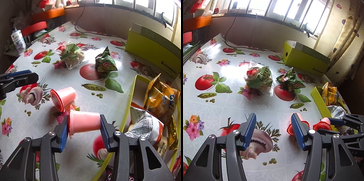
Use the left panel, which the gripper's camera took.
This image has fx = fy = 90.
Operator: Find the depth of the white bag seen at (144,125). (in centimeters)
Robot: 9.2 cm
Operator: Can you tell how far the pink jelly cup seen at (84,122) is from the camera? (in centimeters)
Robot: 10.0 cm
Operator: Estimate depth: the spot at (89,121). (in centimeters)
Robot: 10.3 cm
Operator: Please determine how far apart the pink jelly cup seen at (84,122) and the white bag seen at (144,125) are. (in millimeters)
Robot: 82 mm
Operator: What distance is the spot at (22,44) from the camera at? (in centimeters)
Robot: 34.1 cm
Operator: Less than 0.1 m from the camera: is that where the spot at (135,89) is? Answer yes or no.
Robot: no
